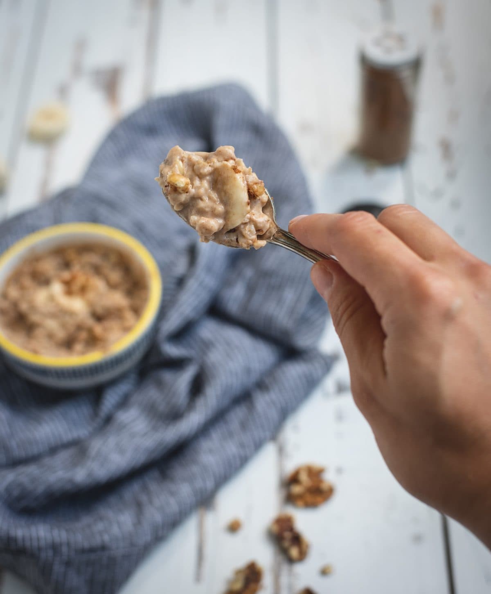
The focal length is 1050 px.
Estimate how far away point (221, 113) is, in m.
0.75
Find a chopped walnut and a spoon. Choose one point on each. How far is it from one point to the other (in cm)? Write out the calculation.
Chopped walnut: pixel (289, 537), depth ≈ 60.3 cm
Spoon: pixel (278, 236), depth ≈ 52.2 cm
Offset in the image plane ≈ 16.9 cm
Depth offset = 60.3 - 52.2 = 8.1 cm
Straight-line distance = √(offset in the image plane² + depth offset²) = √(16.9² + 8.1²) = 18.7 cm
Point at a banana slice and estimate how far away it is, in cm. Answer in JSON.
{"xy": [231, 195], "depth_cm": 51.0}
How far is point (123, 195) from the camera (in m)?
0.73
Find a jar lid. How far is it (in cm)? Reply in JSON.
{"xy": [390, 47], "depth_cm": 72.8}
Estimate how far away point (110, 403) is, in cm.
65.0
